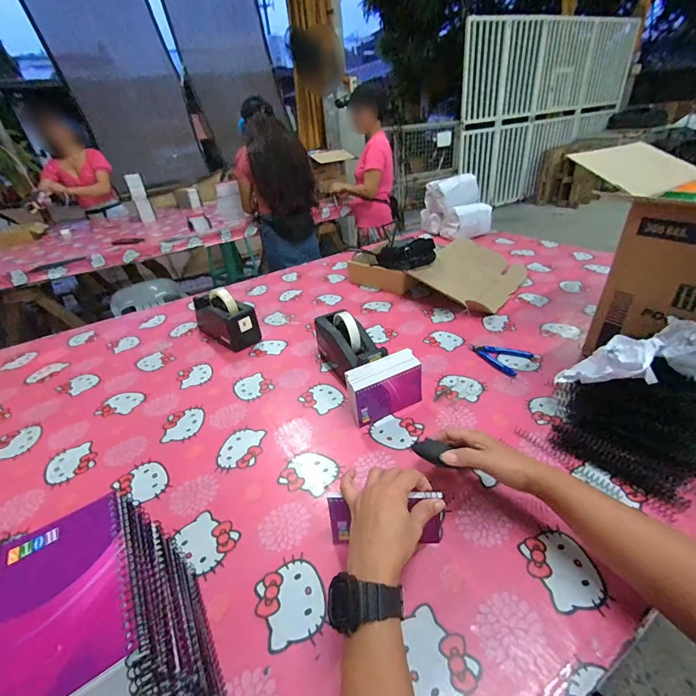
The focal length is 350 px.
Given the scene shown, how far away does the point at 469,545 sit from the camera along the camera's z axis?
42.0 centimetres

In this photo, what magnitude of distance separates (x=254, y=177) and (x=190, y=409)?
1.433m

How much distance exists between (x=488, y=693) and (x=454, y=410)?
0.360 meters

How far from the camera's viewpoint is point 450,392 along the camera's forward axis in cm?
64.5

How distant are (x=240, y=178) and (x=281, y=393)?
1.491m

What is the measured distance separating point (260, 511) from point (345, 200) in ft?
6.821

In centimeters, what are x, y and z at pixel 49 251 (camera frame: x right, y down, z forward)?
(-161.5, -52.2, 187.6)

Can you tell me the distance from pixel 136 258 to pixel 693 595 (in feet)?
7.002

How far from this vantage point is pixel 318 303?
101.4 centimetres

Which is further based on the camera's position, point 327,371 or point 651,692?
point 651,692

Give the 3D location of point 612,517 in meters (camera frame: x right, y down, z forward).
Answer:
(0.263, 0.168, 0.344)

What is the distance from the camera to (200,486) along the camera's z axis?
52.1 centimetres

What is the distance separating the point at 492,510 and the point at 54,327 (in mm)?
2173

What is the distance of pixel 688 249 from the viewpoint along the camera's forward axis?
0.516 meters

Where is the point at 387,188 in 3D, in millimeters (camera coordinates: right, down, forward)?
(238, -949, 2060)

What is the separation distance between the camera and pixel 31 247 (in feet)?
6.373

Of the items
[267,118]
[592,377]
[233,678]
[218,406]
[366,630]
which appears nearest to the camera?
[366,630]

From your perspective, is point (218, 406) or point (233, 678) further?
point (218, 406)

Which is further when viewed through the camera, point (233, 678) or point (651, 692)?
point (651, 692)

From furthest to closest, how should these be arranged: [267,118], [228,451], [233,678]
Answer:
[267,118]
[228,451]
[233,678]

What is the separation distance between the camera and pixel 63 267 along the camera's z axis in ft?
5.631

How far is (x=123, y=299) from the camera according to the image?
2.116 meters

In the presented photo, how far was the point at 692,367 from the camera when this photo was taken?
0.480 m
